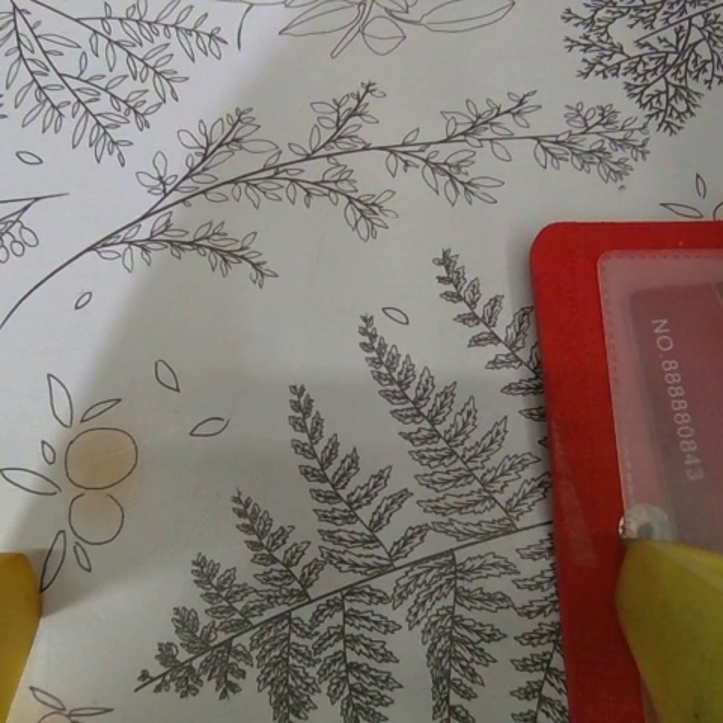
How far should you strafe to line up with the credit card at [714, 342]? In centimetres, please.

right by 6.7

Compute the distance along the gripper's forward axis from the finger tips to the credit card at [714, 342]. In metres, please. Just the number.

0.023

